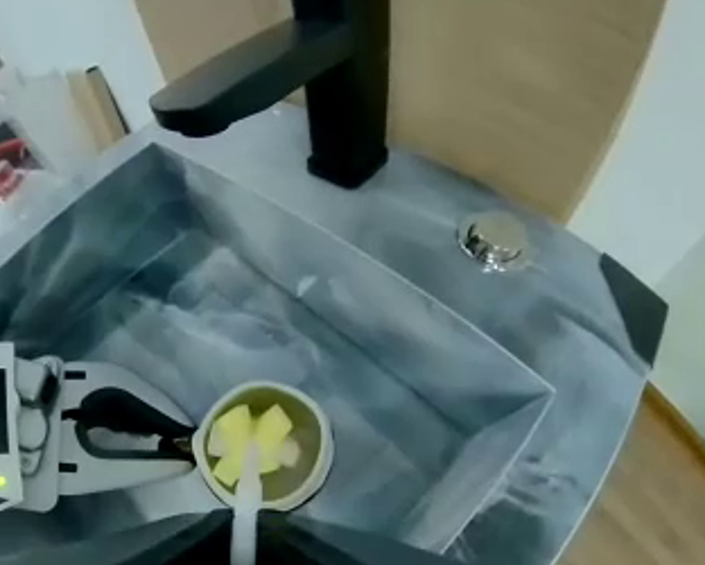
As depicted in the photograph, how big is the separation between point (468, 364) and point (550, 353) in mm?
52

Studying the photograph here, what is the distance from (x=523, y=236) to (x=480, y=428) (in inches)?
5.90

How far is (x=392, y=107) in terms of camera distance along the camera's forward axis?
30.2cm

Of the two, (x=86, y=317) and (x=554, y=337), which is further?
(x=86, y=317)

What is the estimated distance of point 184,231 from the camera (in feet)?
1.365

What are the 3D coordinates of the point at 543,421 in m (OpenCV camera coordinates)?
(0.106, 0.069, 0.173)

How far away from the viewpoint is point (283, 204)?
10.05 inches

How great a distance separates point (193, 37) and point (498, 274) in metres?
0.472

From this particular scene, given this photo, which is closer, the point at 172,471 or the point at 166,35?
the point at 172,471

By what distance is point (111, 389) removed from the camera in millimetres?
188

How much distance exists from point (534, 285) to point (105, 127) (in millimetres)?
993

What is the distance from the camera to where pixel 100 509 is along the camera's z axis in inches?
8.19

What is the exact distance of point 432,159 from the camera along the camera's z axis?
0.292 meters

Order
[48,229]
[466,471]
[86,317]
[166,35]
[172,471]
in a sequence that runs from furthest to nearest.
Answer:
[166,35]
[86,317]
[48,229]
[466,471]
[172,471]

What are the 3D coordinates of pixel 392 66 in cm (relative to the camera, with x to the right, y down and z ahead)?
(4.0, -17.8, 27.6)

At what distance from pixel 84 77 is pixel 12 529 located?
940 mm

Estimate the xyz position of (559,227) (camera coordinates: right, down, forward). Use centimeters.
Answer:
(15.4, -4.3, 25.4)

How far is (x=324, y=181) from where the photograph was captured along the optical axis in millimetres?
270

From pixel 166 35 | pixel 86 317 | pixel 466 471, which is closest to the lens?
pixel 466 471

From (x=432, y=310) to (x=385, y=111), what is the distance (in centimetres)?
14.2

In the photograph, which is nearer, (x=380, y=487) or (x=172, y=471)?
(x=172, y=471)

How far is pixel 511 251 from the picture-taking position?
22.4cm

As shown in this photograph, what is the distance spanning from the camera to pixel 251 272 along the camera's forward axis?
383 millimetres
